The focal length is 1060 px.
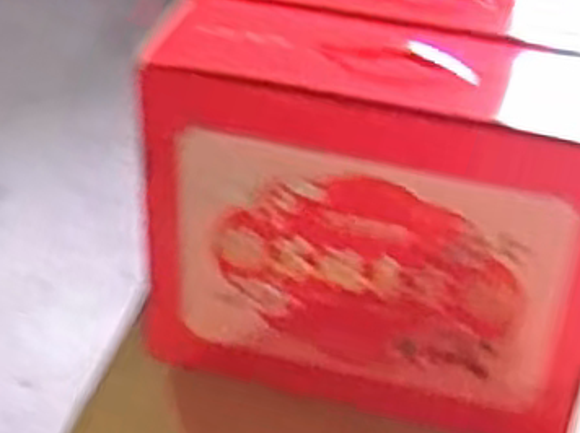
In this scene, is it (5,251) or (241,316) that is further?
(5,251)

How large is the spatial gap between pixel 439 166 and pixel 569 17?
0.223 m

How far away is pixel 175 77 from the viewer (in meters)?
0.706

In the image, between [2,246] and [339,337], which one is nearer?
[339,337]

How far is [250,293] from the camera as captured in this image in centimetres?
79.6

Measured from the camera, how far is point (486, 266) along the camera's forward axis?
0.720m

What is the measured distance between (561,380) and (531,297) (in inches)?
3.09

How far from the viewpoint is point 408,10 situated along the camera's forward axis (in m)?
0.785

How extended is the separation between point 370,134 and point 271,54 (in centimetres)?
9.3

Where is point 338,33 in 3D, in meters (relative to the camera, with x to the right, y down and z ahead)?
(0.034, -0.130, 0.749)

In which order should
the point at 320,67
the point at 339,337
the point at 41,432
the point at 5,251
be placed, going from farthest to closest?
the point at 5,251 > the point at 41,432 > the point at 339,337 > the point at 320,67

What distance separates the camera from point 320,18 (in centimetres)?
76.3

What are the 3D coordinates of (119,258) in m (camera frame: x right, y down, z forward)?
(-0.322, 0.078, 2.017)

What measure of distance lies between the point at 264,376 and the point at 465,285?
7.71 inches

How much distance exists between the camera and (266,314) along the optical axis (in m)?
0.806

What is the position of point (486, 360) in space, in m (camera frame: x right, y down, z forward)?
(0.141, 0.103, 0.770)

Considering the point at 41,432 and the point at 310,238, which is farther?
the point at 41,432

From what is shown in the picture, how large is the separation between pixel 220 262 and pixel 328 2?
210 millimetres

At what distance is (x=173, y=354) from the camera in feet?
2.812

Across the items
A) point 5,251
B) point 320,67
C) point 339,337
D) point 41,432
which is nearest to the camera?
point 320,67

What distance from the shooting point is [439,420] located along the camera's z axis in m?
0.819

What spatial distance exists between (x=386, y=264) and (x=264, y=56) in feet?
0.549

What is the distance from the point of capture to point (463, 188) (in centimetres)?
69.1
